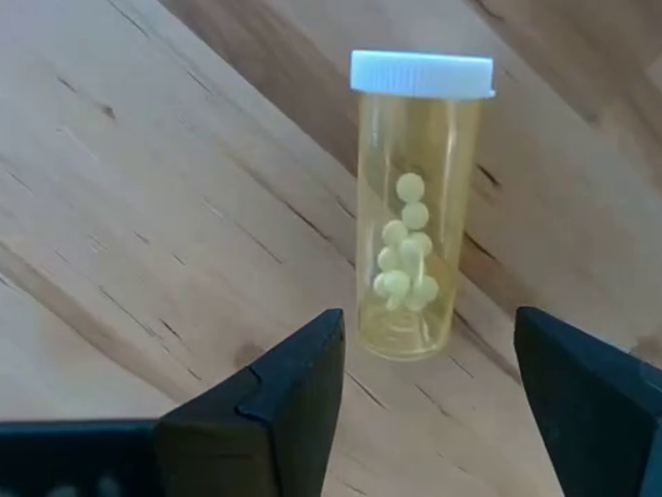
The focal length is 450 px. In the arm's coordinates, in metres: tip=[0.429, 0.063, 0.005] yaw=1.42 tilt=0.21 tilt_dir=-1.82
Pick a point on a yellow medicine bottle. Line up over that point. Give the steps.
Yellow medicine bottle: pixel (415, 207)
Going straight down, the gripper lands at: (439, 320)
Error right in the image ~ -0.006 m
Error up in the image ~ 0.028 m
Image right, in the arm's axes = (cos(yaw), sin(yaw)) = (cos(1.42), sin(1.42)) = (0.150, 0.989)
Image up, in the arm's axes = (-sin(yaw), cos(yaw)) = (-0.989, 0.150)
Move = error right * image right + error up * image up = -0.006 * (0.150, 0.989) + 0.028 * (-0.989, 0.150) = (-0.029, -0.002) m
Target = tip + move = (0.429, 0.063) + (-0.029, -0.002) = (0.400, 0.061) m
Distance to move = sqrt((-0.029)**2 + (-0.002)**2) = 0.029 m
Lined up to begin with (within 0.02 m)? 0.029 >= 0.02, so no
